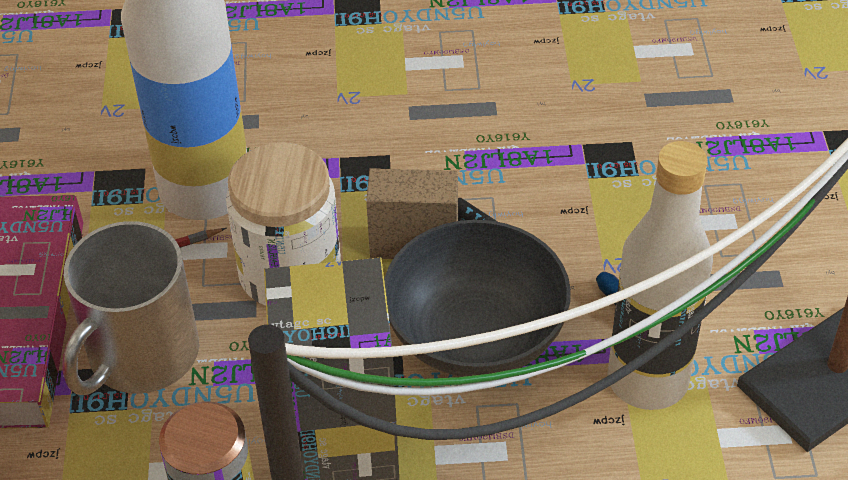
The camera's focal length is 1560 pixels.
Find the depth of the point at x=527, y=422.
A: 24 centimeters B: 87 centimeters C: 46 centimeters
B

Let me know the depth of the box seen at x=338, y=321.
A: 93 centimeters B: 59 centimeters C: 38 centimeters D: 24 centimeters
A

Depth estimate for the mug seen at x=133, y=334, please.
A: 109 centimeters B: 61 centimeters
A

Quick check: how far is the bottle seen at x=650, y=256 from the box seen at x=338, y=321?
A: 22 centimeters B: 44 centimeters C: 31 centimeters D: 63 centimeters
A

